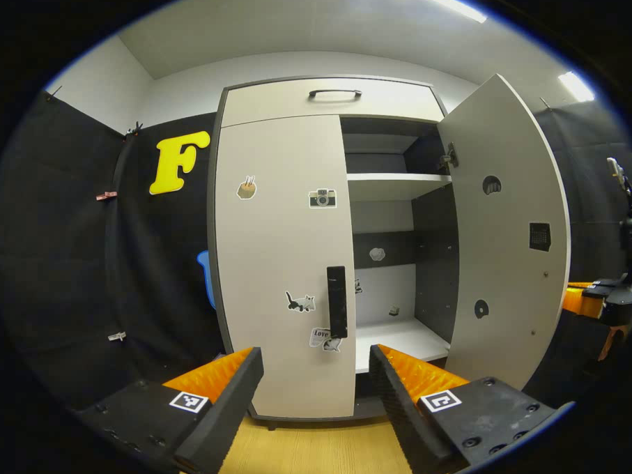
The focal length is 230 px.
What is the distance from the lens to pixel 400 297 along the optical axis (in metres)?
0.700

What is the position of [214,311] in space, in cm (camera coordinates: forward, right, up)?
(79.6, -41.3, -34.4)

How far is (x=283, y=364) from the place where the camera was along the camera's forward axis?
386mm

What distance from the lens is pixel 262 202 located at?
0.395 metres

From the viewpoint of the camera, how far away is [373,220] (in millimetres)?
706

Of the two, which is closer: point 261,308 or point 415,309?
point 261,308

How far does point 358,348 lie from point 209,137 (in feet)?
3.509

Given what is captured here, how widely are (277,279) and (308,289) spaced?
59 millimetres

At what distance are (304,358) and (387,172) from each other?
67.0cm

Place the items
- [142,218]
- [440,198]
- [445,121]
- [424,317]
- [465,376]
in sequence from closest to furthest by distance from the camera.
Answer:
[465,376] → [445,121] → [440,198] → [424,317] → [142,218]

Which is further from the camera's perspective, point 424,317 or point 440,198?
point 424,317

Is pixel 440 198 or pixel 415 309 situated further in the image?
pixel 415 309

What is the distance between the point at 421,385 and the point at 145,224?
105.1 cm

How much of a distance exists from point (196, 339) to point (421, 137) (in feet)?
3.904

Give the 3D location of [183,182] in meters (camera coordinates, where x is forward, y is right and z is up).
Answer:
(0.795, -0.555, 0.263)

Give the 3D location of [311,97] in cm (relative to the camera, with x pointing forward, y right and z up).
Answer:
(41.0, -1.0, 35.5)

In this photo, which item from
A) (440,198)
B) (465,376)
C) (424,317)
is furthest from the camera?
(424,317)

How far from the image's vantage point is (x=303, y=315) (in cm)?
38.8

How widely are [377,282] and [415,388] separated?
65.4cm

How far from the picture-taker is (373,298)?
70.3 centimetres

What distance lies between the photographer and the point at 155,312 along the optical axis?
74.3cm

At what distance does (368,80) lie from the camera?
16.35 inches

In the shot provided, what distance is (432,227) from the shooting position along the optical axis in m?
0.552
